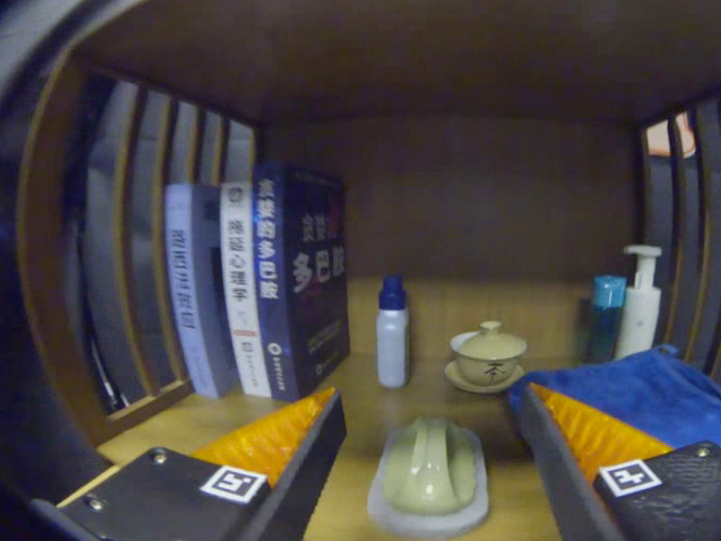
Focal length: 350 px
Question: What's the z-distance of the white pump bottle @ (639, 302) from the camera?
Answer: Roughly 29.1 cm from the viewpoint.

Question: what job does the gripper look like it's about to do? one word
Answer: Grasping

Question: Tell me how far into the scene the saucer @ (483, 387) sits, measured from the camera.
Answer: It's roughly 33.4 cm from the lens.

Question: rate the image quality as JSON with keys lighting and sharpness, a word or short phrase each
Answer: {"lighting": "dim", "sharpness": "slightly soft"}

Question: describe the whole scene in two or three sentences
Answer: A gripper with two orange-padded fingers reaches into a wooden shelf with slatted sides. Books stand on the left, a white bottle with a dark blue cap and a lidded tea bowl on a saucer sit towards the back, and a blue cloth lies on the right near a teal bottle and a white pump bottle. A pale green handled scrubber with a light grey base sits front and centre between the fingers.

